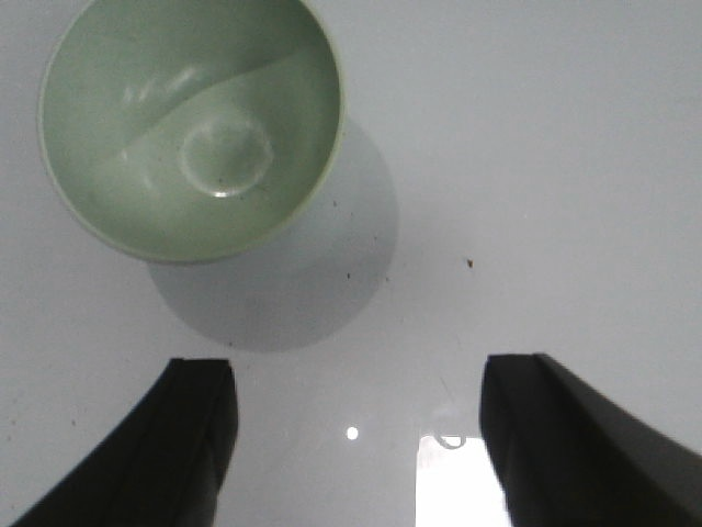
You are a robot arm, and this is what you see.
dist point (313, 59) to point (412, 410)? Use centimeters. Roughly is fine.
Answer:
18 cm
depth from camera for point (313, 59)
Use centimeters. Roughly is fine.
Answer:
26 cm
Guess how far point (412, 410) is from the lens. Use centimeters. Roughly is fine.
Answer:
27 cm
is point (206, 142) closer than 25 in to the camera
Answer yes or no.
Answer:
Yes
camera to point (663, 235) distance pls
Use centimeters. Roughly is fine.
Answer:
28 cm
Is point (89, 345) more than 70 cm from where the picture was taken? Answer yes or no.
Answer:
No
